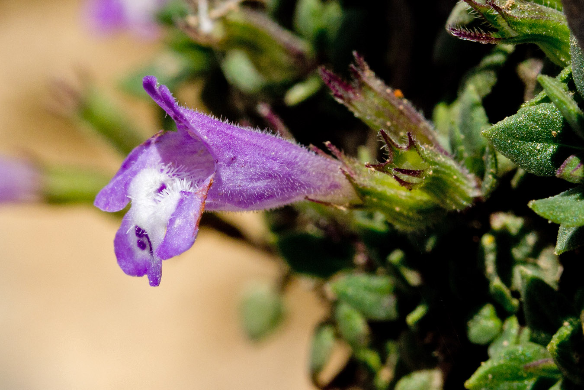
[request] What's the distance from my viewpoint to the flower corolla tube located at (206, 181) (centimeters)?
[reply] Approx. 4.2 cm
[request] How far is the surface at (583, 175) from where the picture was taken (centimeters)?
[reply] Approx. 4.1 cm
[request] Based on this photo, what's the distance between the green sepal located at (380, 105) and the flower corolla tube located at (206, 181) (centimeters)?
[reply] Approx. 1.1 cm
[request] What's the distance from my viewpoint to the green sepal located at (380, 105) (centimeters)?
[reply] Approx. 4.8 cm
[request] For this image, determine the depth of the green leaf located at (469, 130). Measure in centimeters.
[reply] Approx. 4.7 cm
